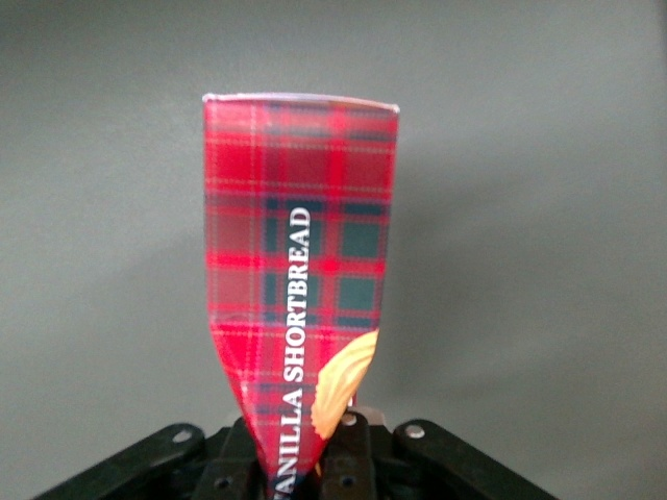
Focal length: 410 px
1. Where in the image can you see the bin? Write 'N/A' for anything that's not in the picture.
N/A
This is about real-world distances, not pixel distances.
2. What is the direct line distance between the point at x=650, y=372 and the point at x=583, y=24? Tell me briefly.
I'd say 31.5 cm.
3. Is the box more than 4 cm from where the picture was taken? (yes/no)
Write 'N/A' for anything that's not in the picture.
yes
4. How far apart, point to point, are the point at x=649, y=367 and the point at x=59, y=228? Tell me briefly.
Estimated: 54.2 cm.
